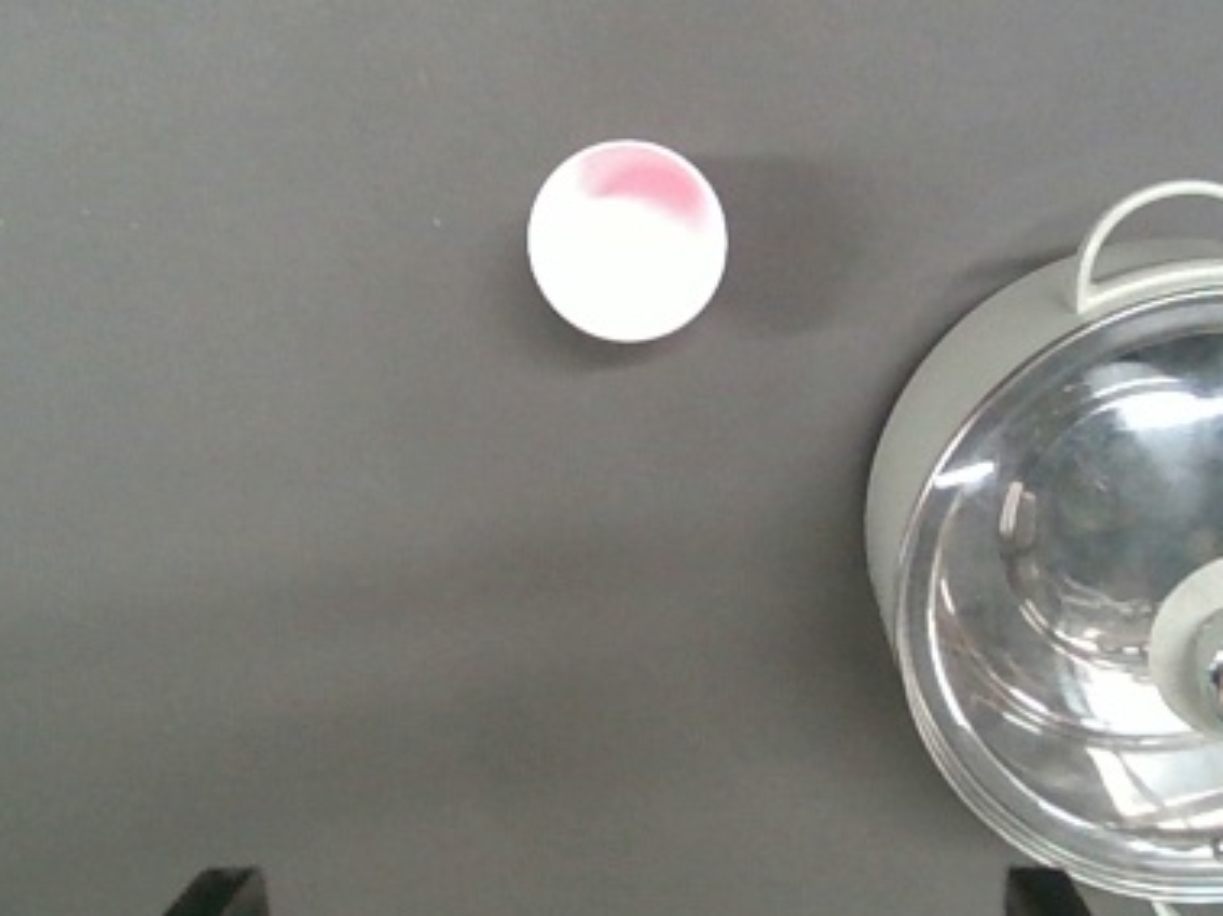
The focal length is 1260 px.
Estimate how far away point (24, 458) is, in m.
0.599
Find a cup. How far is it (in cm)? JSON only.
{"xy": [629, 244], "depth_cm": 53.7}
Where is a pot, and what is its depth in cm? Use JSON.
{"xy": [1214, 593], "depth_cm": 42.6}
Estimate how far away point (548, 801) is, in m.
0.630
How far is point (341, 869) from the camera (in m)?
0.647
